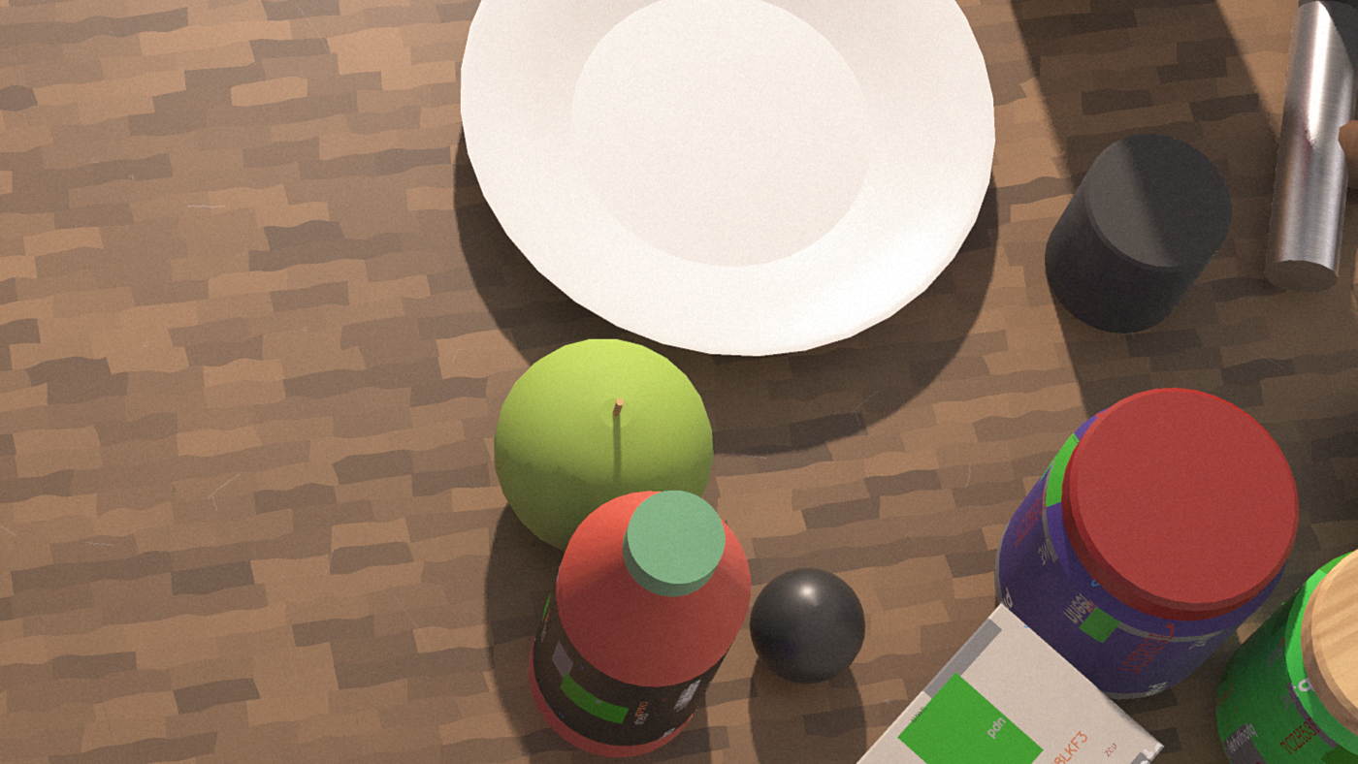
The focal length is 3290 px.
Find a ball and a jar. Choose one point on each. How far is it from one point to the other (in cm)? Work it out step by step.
Ball: at (807, 625), depth ≈ 110.9 cm
Jar: at (1149, 539), depth ≈ 107.1 cm
Gap across the image ≈ 11.4 cm
Depth gap = 110.9 − 107.1 = 3.8 cm
Distance = √(gap across the image² + depth gap²) = √(11.4² + 3.8²) = 12.0 cm
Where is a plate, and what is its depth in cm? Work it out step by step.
Position in the image: (731, 158)
Edges: (477, 177), (988, 177)
Apparent size = 988 − 477 = 511 px
True size ≈ 18.7 cm
Depth = focal length × true size ÷ apparent size = 3290 × 18.7 ÷ 511 = 120.4 cm
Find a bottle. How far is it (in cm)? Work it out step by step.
Position in the image: (638, 621)
Edges: (552, 587), (725, 656)
Apparent size = √((725 − 552)² + (656 − 587)²) = 186 px
True size ≈ 5.9 cm
Depth = focal length × true size ÷ apparent size = 3290 × 5.9 ÷ 186 = 104.4 cm
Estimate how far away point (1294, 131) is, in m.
1.226
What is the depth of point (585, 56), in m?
1.214
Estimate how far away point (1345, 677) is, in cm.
106.0
